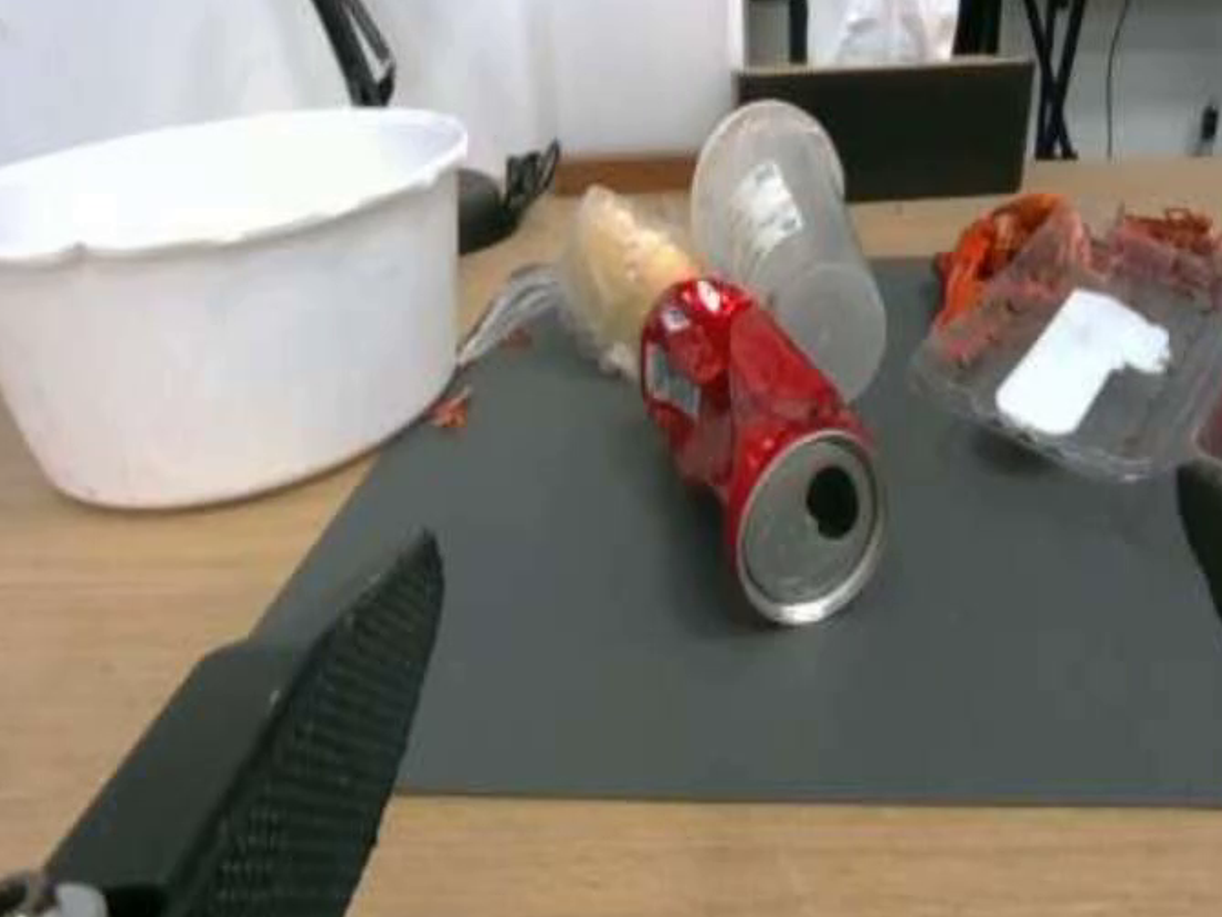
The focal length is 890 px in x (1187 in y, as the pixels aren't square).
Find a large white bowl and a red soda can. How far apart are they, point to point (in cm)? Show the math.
Large white bowl: at (210, 311), depth: about 33.4 cm
Red soda can: at (751, 417), depth: about 28.3 cm
Gap in the image plane: about 20.5 cm
Depth gap = 33.4 - 28.3 = 5.1 cm
Distance = sqrt(gap in the image plane^2 + depth gap^2) = sqrt(20.5^2 + 5.1^2) = 21.1 cm
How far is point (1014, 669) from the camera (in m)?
0.27
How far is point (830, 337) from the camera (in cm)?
40.0
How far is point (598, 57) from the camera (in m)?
0.74
